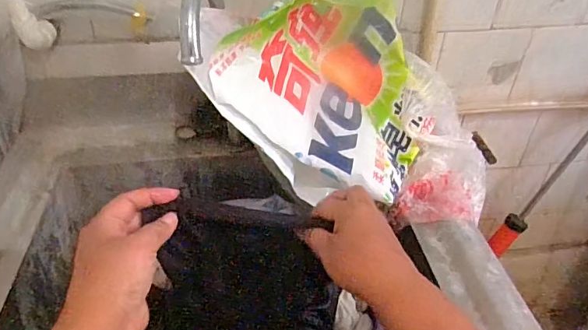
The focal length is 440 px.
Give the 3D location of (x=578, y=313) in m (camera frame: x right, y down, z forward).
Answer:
(0.682, 0.356, 1.061)

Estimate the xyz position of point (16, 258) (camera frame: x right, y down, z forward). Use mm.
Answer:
(-307, 103, 489)

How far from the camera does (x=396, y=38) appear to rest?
565 millimetres

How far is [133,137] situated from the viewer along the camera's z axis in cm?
65.3

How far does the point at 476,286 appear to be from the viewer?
0.462 m

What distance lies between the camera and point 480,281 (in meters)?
0.465

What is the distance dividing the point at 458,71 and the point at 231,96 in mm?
417

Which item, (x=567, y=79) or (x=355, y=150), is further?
(x=567, y=79)

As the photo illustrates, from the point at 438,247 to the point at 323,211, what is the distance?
164mm

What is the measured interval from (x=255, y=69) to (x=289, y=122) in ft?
0.247

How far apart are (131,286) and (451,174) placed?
1.337 ft

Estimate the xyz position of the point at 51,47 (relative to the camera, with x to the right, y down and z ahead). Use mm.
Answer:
(-334, -163, 604)

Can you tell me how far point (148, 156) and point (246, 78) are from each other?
23.0 centimetres

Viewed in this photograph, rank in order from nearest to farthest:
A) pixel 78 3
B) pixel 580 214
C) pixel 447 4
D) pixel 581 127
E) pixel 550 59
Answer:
pixel 78 3, pixel 447 4, pixel 550 59, pixel 581 127, pixel 580 214

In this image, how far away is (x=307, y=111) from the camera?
0.547m

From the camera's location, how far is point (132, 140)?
0.653 m

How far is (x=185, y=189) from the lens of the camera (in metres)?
0.652

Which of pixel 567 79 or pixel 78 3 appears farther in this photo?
pixel 567 79

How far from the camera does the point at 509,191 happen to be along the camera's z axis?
2.982 feet

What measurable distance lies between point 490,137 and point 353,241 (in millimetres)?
554

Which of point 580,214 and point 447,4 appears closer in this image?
point 447,4

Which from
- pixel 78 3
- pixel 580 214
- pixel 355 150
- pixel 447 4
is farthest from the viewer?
pixel 580 214

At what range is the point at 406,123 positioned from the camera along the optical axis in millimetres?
561
